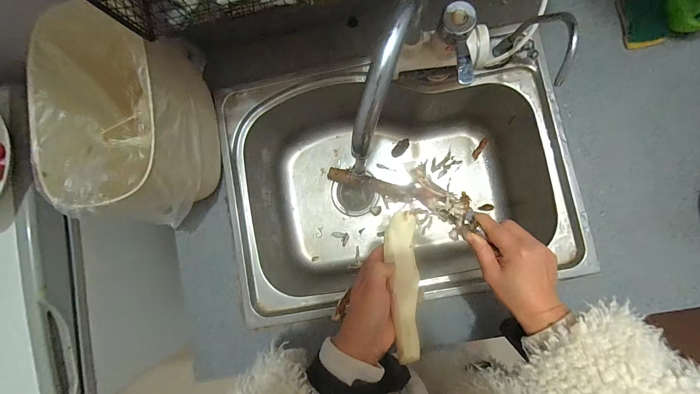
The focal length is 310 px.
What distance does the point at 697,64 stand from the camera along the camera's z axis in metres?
0.488

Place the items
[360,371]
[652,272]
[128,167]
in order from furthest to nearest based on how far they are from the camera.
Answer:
1. [652,272]
2. [128,167]
3. [360,371]

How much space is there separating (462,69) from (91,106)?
495mm

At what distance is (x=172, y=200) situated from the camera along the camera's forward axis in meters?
0.432

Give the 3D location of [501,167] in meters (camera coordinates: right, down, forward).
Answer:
(0.331, -0.065, 0.670)

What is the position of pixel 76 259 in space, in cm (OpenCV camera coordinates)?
(-49.0, 11.1, 55.0)

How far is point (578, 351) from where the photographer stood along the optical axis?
0.934 feet

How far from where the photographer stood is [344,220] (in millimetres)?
716

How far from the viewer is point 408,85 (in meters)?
0.540

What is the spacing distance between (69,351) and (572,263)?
83.8 cm

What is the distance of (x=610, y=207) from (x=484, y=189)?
222 millimetres

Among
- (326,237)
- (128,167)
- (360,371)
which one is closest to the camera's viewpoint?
(360,371)

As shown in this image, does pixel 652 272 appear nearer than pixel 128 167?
No

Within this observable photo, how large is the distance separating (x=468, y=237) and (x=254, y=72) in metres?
0.452

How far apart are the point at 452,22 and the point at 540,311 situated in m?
0.354

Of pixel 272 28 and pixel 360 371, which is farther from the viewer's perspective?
pixel 272 28

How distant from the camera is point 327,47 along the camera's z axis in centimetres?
57.0

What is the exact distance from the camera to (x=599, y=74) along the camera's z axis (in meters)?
0.503

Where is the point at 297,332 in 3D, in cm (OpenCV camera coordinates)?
(-8.9, 23.1, 52.1)

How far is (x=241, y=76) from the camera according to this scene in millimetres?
541

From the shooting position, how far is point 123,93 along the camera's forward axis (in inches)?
17.79

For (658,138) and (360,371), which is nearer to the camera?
(360,371)

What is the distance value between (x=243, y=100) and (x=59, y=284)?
44.1 centimetres
